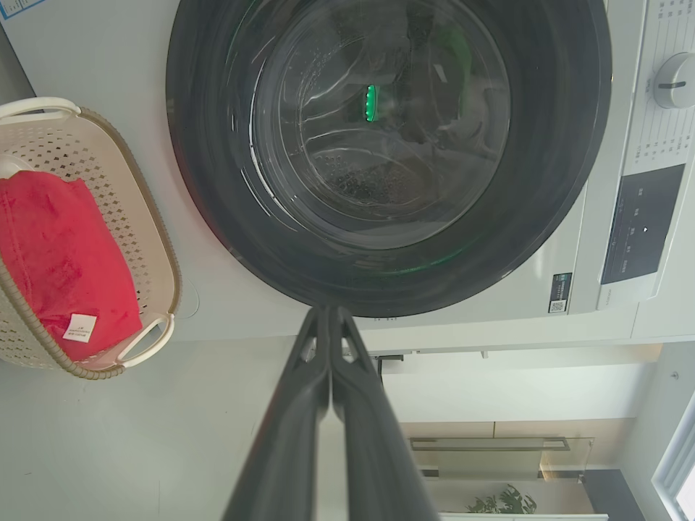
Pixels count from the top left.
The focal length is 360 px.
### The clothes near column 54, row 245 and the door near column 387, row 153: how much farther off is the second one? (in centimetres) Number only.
15.2

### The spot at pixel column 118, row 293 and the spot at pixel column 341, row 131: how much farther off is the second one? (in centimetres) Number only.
9.1

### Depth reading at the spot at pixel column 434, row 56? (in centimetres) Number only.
41.8

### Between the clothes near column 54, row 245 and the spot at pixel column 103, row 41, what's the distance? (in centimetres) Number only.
26.0

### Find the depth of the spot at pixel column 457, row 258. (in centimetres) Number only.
46.2

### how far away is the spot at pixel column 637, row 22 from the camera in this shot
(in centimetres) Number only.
36.1

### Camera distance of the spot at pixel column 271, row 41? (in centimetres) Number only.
40.4

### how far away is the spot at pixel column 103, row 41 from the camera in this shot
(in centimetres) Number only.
40.3

